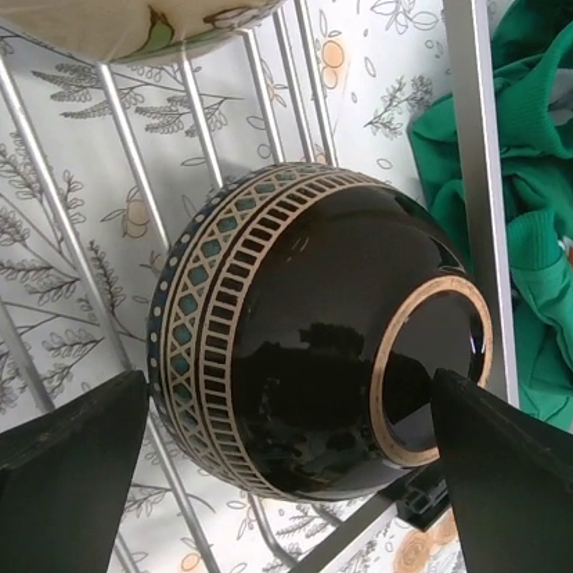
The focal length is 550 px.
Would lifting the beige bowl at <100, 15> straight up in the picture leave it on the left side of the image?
Yes
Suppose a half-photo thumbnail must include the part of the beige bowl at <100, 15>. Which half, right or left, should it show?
Left
